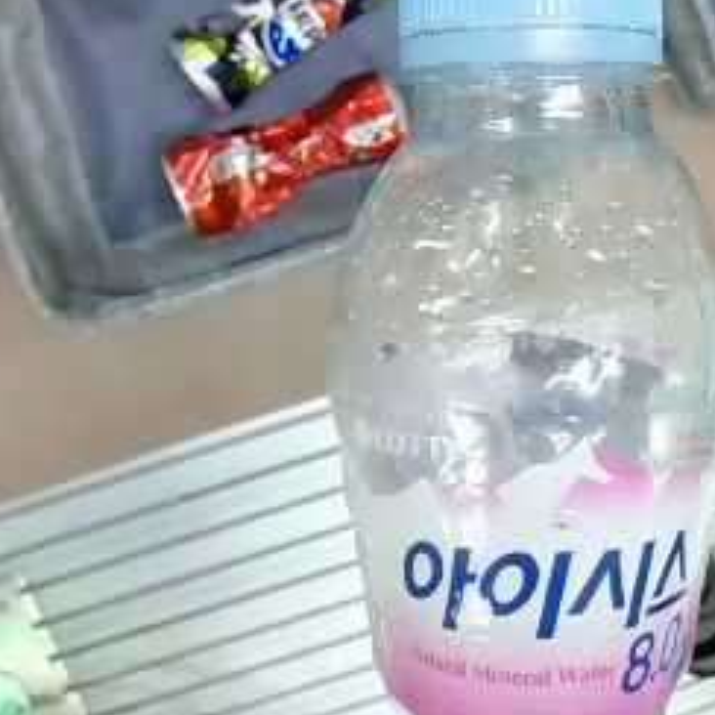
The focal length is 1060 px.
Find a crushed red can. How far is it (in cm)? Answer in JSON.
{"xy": [235, 174], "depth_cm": 51.3}
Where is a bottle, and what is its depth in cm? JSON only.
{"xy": [534, 347], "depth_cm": 9.8}
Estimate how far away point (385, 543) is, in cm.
10.9
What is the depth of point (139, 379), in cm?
58.2
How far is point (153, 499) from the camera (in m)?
0.749
